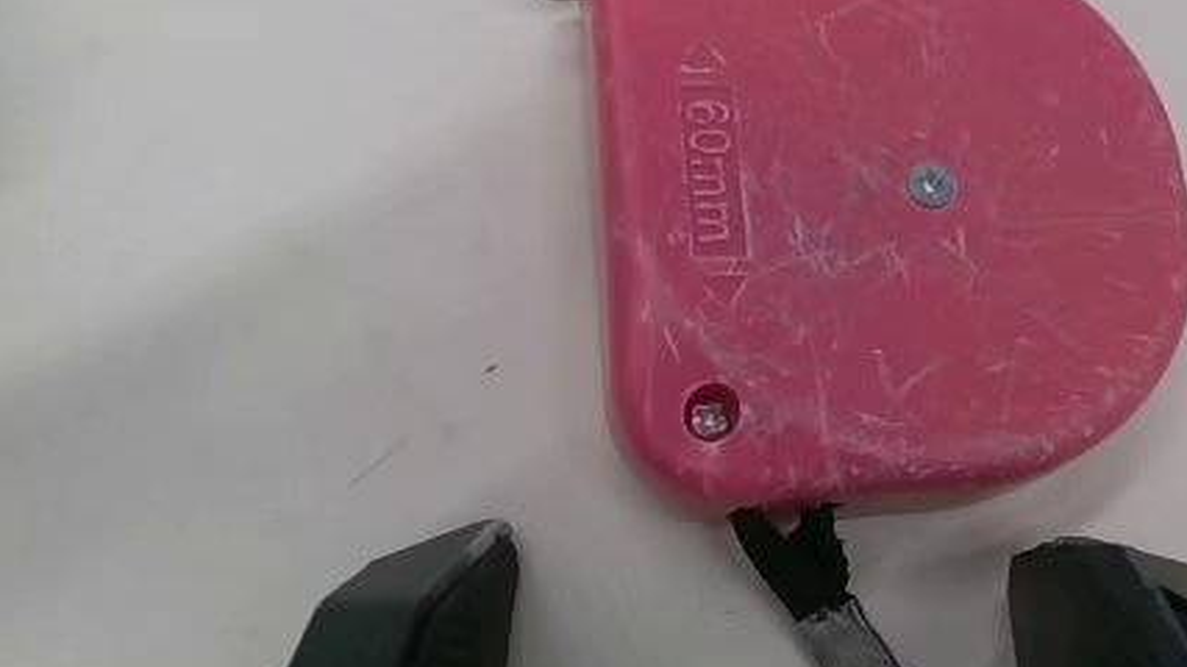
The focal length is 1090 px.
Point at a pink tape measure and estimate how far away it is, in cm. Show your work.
Location: (885, 201)
Opposite edges: (601, 226), (1178, 159)
Span in pixels = √((1178 − 601)² + (226 − 159)²) = 581 px
Physical span ≈ 5.5 cm
Distance from the camera = focal length × physical span ÷ span in pixels = 1090 × 5.5 ÷ 581 = 10.3 cm
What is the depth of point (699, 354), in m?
0.090
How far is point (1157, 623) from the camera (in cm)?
7.6
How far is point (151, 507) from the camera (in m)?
0.101
